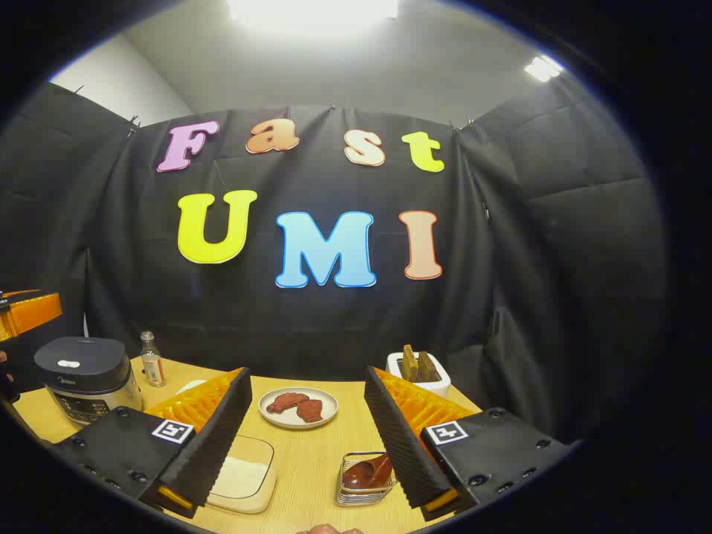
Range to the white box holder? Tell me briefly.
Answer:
About 0.375 m.
